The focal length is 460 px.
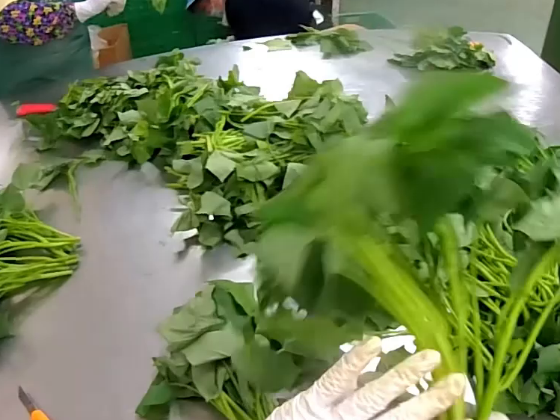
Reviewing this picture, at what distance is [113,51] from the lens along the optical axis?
2.37 meters

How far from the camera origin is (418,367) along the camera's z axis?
24.0 cm

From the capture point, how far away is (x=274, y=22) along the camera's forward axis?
205.9cm

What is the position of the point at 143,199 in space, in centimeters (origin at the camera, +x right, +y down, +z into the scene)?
(-25.1, -2.5, 82.2)

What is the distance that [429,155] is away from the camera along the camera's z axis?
311mm

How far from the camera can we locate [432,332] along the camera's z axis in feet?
0.98

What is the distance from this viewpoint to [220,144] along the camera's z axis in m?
0.80

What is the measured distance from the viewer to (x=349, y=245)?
1.043 feet

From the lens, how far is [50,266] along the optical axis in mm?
694

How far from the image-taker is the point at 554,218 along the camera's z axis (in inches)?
12.69
